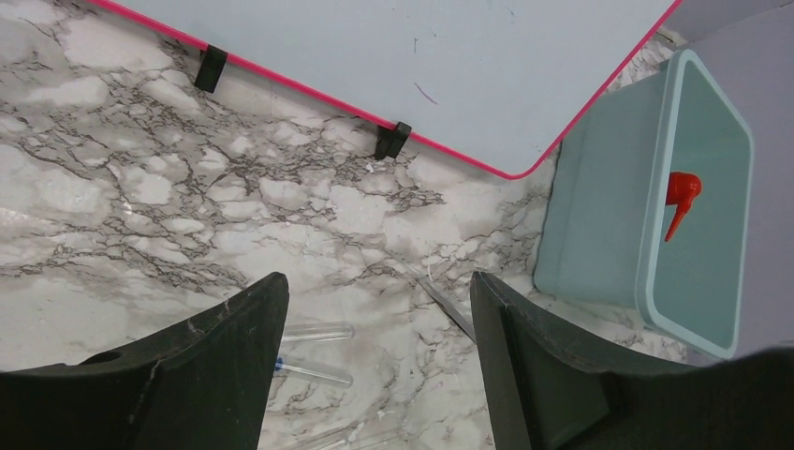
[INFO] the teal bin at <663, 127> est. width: 23.3 cm
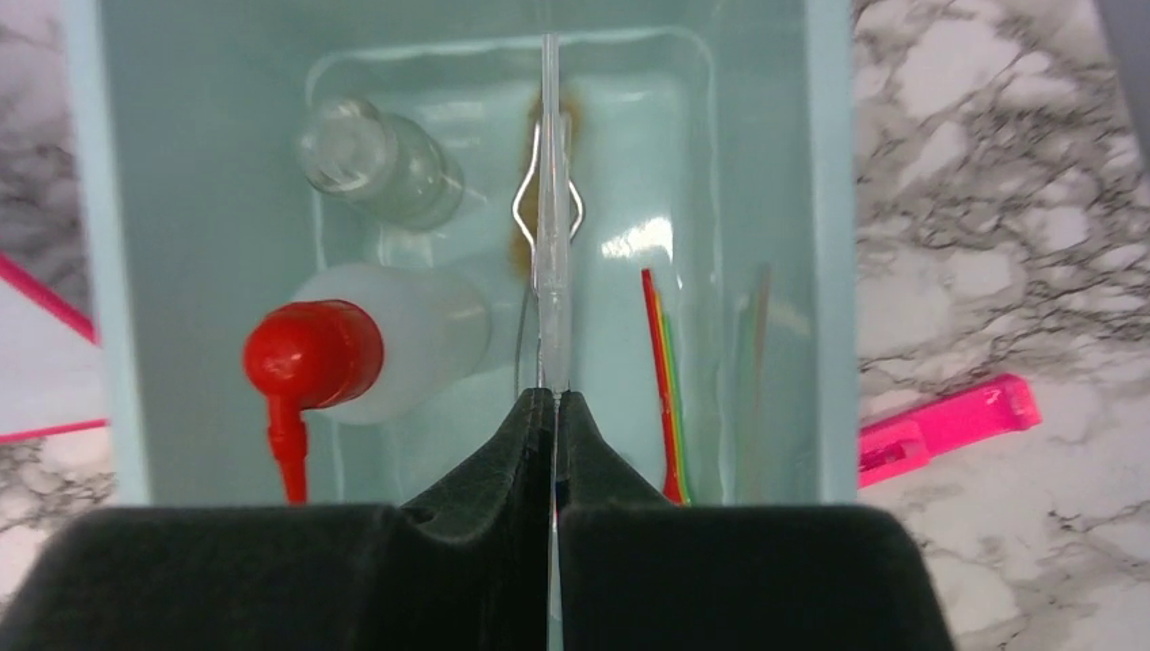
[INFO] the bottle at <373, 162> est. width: 4.0 cm
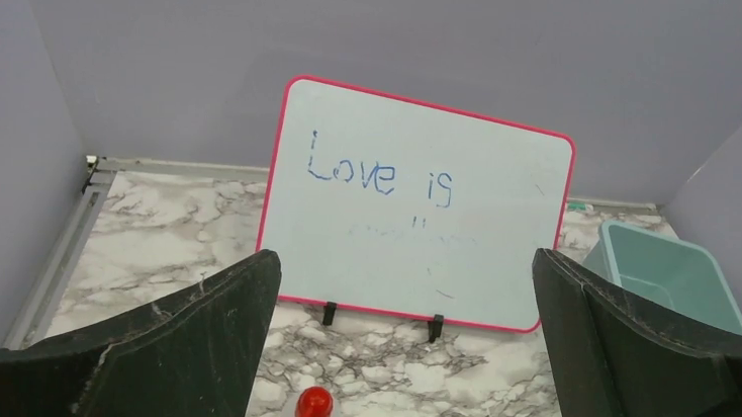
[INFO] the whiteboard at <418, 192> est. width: 41.4 cm
